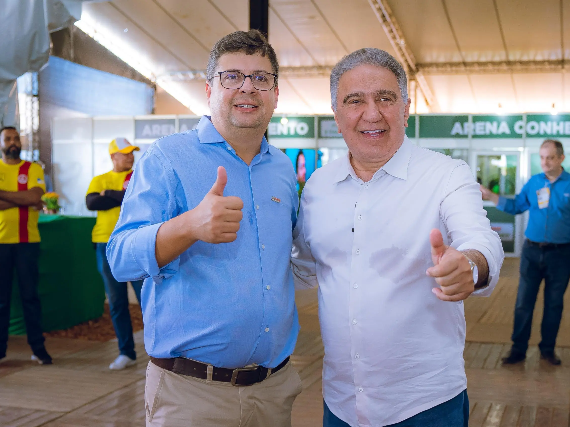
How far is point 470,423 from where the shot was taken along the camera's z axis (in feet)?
11.8

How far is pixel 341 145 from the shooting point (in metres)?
14.8

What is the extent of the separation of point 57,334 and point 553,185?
5061 mm

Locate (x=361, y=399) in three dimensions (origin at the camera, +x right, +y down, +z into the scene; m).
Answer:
(0.22, 0.54, 1.68)

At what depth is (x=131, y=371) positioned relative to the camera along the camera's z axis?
4.73m

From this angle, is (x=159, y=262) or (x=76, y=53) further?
(x=76, y=53)

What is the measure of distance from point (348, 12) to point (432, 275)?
1354 centimetres

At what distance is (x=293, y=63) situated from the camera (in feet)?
55.6

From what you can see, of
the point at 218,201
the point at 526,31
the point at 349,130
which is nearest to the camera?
the point at 218,201

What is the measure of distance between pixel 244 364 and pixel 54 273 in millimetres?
4804

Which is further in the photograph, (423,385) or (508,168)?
(508,168)

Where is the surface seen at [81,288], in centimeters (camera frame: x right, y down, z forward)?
(-225, 83, 646)

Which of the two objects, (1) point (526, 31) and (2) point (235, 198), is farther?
(1) point (526, 31)

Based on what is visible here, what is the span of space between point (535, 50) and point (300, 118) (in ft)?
20.1

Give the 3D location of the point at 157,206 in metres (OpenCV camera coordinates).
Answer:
(-0.37, -0.02, 1.70)

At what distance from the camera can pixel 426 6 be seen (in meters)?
13.0

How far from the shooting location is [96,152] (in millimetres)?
17045

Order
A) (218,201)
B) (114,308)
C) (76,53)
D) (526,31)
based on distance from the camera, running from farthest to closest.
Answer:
1. (76,53)
2. (526,31)
3. (114,308)
4. (218,201)

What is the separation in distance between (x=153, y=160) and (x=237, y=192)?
0.27 metres

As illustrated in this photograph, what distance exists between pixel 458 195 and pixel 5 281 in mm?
4299

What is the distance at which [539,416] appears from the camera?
3734 mm

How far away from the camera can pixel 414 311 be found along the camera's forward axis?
65.1 inches

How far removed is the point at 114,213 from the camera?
4.89m
